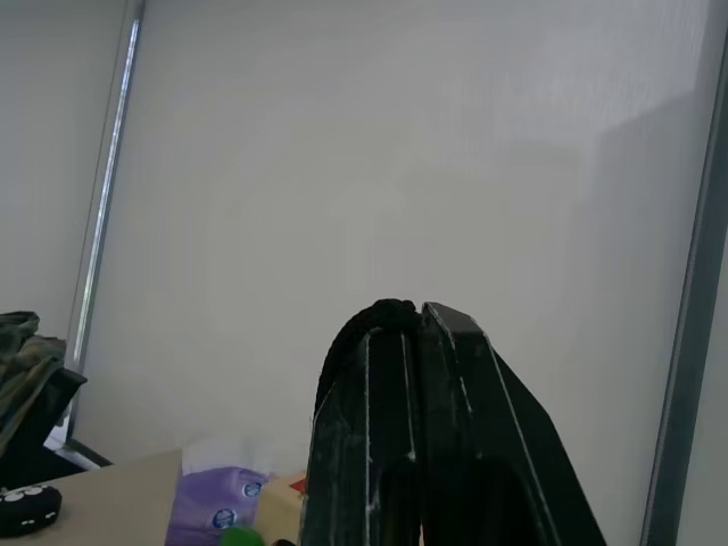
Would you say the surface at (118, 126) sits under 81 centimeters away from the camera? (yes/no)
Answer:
No
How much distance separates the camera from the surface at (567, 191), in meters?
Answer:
0.608 meters
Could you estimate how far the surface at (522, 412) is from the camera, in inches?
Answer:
2.5 inches
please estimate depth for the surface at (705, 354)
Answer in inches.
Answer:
20.4 inches
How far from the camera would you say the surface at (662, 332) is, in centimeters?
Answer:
53.8 centimeters
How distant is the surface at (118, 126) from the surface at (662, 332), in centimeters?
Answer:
118.7 centimeters
